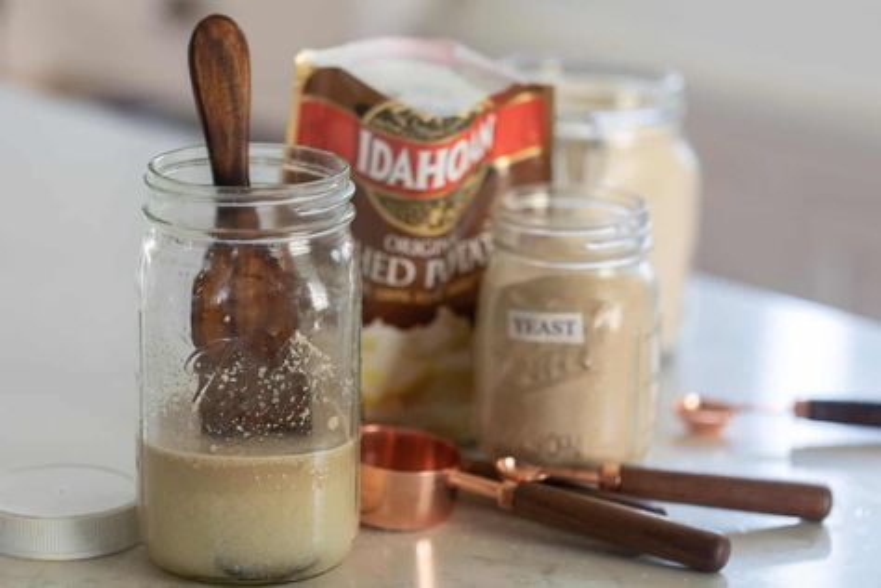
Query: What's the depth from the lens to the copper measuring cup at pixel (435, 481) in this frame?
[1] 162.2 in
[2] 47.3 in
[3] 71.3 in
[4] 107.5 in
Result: [2] 47.3 in
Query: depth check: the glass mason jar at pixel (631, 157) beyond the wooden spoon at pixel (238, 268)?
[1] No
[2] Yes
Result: [2] Yes
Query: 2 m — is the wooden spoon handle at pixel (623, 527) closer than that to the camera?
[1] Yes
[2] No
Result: [1] Yes
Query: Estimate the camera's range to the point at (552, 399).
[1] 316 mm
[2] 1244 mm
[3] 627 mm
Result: [2] 1244 mm
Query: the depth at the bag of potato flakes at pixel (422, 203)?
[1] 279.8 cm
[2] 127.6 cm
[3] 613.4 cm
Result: [2] 127.6 cm
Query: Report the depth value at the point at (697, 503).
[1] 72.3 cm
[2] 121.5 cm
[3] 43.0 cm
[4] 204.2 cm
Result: [2] 121.5 cm
